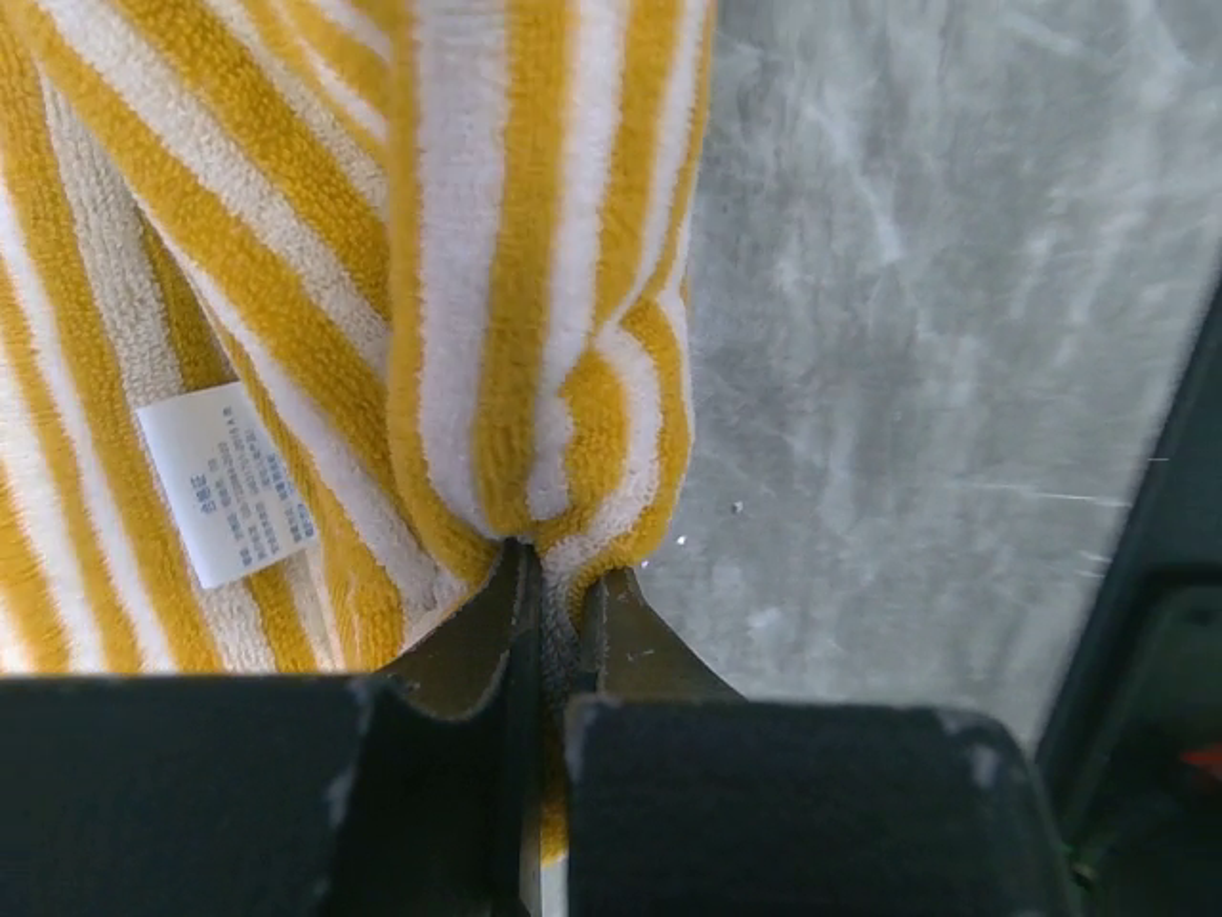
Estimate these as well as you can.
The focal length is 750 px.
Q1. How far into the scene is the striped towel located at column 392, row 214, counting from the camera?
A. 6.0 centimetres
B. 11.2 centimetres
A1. B

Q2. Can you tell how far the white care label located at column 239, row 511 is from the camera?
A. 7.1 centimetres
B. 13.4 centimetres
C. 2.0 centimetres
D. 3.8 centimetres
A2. B

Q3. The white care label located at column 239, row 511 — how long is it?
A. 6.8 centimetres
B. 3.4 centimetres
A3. B

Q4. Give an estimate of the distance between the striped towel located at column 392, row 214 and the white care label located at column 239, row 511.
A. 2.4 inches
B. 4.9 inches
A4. A

